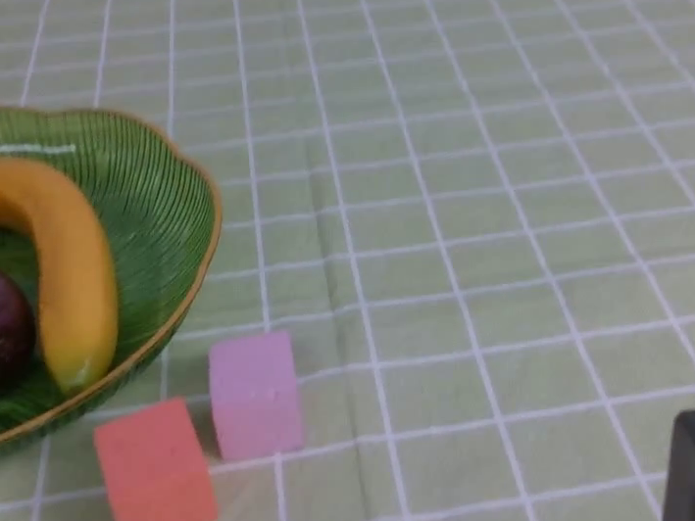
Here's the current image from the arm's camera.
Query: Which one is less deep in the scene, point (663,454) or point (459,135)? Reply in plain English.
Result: Of point (663,454) and point (459,135), the lower depth value goes to point (663,454).
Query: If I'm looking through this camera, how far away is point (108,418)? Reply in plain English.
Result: The estimated depth of point (108,418) from the camera is 39.8 cm.
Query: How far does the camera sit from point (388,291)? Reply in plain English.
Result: Relative to the camera, point (388,291) sits at a depth of 44.5 cm.
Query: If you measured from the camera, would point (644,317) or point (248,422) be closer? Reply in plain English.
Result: Of point (644,317) and point (248,422), the one in front from the camera's view is point (248,422).
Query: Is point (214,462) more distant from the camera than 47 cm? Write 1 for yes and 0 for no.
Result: 0
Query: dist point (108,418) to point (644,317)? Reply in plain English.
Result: In the real scene, point (108,418) and point (644,317) are separated by 25.1 cm, point to point.
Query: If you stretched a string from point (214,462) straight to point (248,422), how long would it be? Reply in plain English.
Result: The direct distance between point (214,462) and point (248,422) works out to 2.8 cm.
